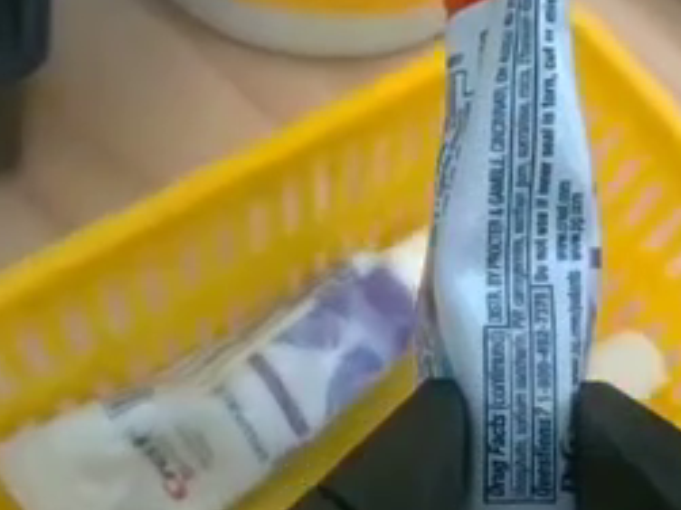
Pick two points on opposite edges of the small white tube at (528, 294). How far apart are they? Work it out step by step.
Real size ≈ 2.1 cm
Edge pixels: (424, 288), (597, 298)
Apparent size = √((597 - 424)² + (298 - 288)²) = 173 px
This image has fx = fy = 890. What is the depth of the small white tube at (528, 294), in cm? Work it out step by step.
Distance = focal length · real size / apparent size = 890 · 2.1 / 173 = 10.8 cm
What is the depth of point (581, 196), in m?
0.104
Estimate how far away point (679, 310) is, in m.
0.185
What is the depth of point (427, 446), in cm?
8.4
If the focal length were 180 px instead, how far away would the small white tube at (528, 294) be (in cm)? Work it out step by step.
Distance = focal length · real size / apparent size = 180 · 2.1 / 173 = 2.2 cm
